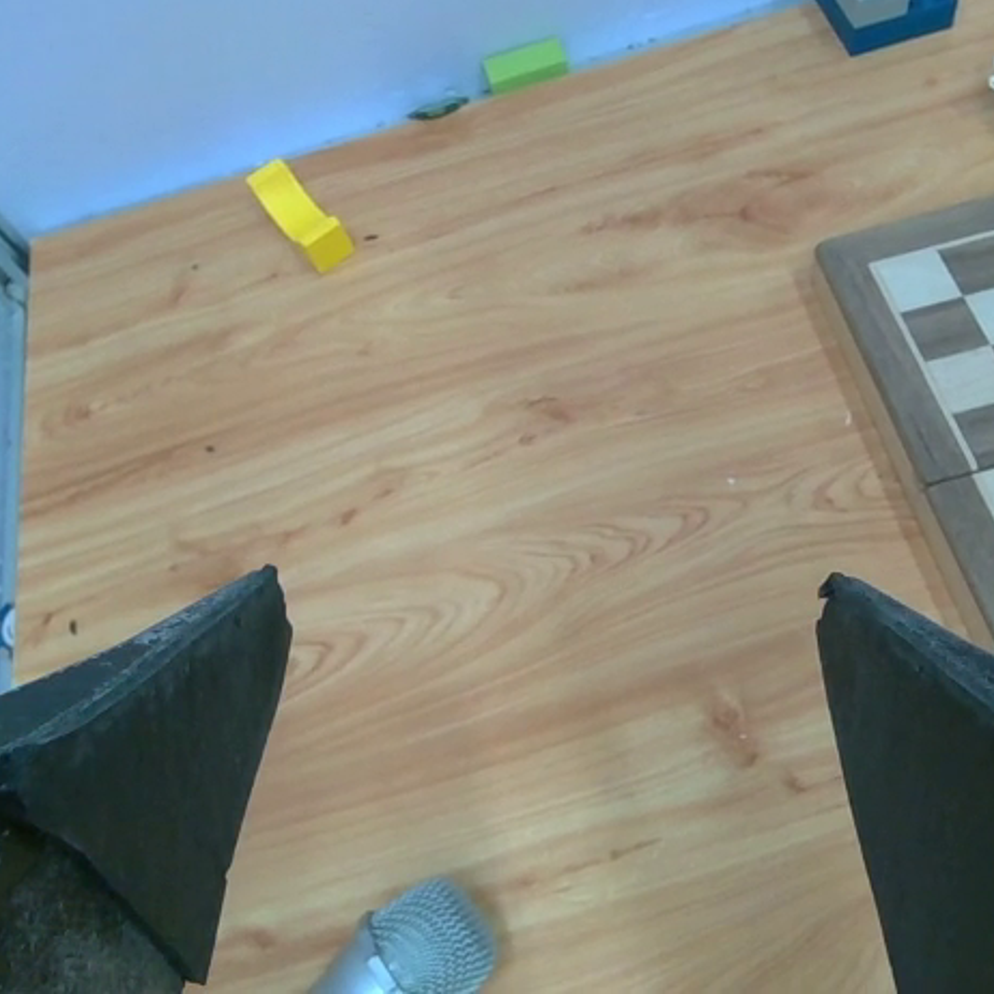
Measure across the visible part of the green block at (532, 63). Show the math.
Actual size ≈ 5.2 cm
Opposite edges: (486, 79), (564, 53)
Apparent size = √((564 − 486)² + (79 − 53)²) = 82 px
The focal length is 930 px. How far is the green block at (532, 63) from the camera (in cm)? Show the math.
Depth = focal length × actual size / apparent size = 930 × 5.2 / 82 = 59.0 cm
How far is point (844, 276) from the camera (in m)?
0.452
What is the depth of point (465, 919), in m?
0.334
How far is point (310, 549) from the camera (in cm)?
45.7
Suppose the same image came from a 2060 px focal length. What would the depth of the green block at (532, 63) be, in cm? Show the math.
Depth = focal length × actual size / apparent size = 2060 × 5.2 / 82 = 130.6 cm
